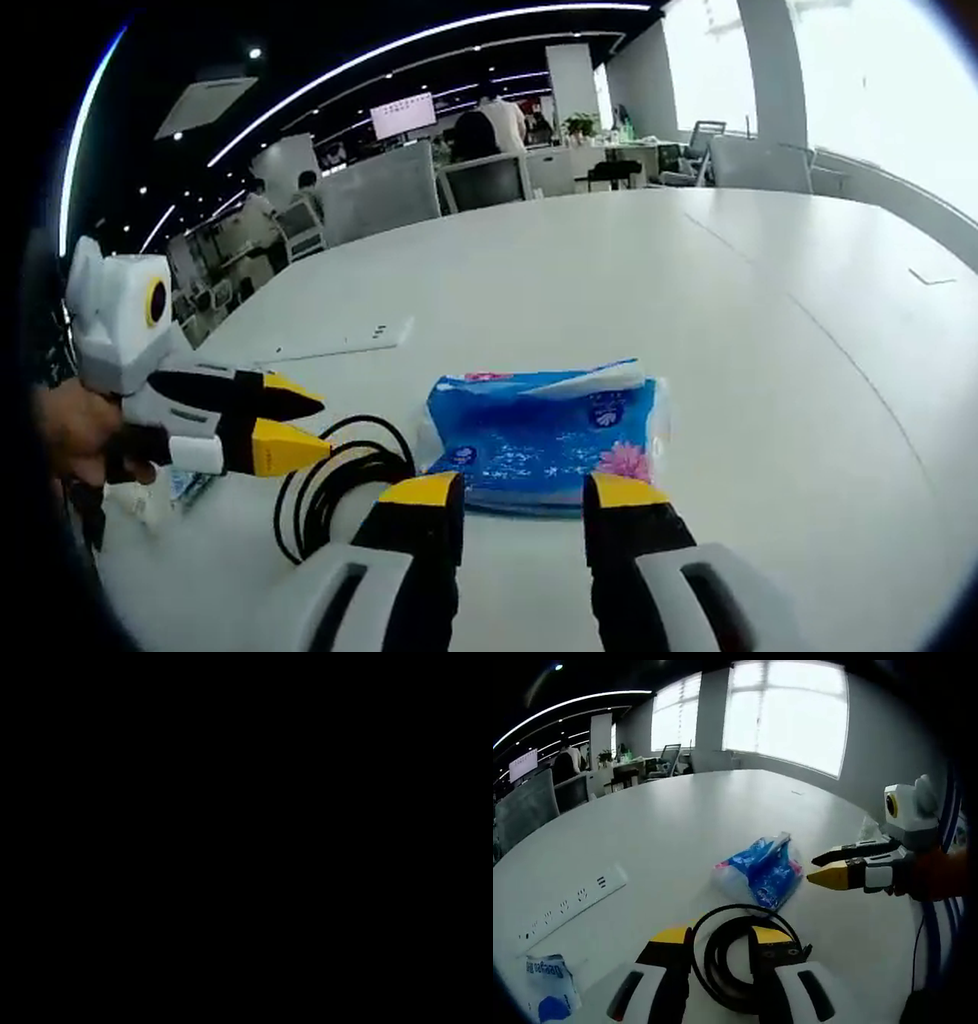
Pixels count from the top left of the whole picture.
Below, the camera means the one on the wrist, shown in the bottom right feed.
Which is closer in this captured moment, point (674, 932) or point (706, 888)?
point (674, 932)

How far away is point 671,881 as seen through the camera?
223mm

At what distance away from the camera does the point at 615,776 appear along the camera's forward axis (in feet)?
6.84

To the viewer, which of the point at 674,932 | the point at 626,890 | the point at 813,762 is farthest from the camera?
the point at 813,762

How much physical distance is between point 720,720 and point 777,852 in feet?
8.87

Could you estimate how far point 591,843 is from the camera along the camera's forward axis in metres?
0.28

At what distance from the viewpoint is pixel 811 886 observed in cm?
22.7

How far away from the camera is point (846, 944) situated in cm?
14.5

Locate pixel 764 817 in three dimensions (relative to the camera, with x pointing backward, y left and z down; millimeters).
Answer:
(-392, -92, -88)

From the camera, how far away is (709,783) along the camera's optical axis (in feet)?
2.02

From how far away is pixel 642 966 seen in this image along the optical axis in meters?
0.06

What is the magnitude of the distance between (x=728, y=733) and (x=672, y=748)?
96.5 cm

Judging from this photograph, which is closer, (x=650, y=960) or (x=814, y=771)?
(x=650, y=960)

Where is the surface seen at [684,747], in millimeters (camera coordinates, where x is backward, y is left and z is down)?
(-2664, 881, -2125)

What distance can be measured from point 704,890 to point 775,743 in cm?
215.6

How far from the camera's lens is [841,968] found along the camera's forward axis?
0.12 metres

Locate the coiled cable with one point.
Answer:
(739, 963)

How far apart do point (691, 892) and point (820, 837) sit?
31.7 centimetres
